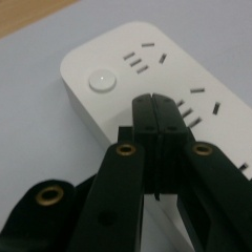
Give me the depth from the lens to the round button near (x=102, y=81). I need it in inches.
4.9
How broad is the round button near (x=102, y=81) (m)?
0.015
